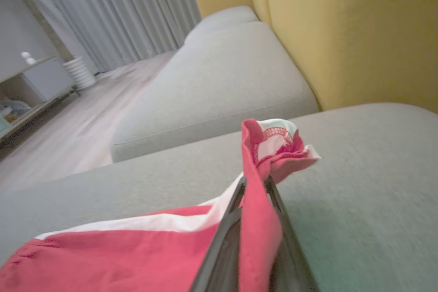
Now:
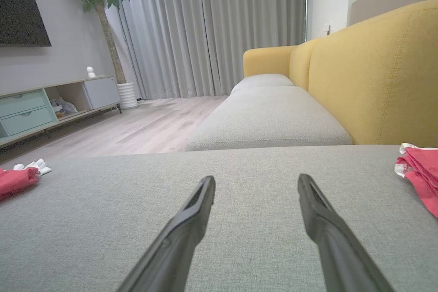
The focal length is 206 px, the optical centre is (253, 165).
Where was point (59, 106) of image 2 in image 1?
[8, 108]
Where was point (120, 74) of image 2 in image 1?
[63, 51]
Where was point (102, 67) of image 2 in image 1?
[39, 45]
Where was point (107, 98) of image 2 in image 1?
[57, 84]
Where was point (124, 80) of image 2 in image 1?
[70, 56]
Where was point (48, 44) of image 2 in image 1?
out of view
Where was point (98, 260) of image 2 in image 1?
out of view
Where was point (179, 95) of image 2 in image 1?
[138, 57]
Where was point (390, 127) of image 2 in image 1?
[356, 75]
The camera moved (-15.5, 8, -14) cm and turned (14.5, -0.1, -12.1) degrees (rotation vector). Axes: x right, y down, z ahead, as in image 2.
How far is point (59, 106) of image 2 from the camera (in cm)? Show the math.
Match in image 1: (8, 108)
Lens distortion: too large to triangulate
Depth ~ 209.3 cm
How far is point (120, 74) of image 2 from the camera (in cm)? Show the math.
Match in image 1: (63, 51)
Lens distortion: too large to triangulate
Depth ~ 295.2 cm
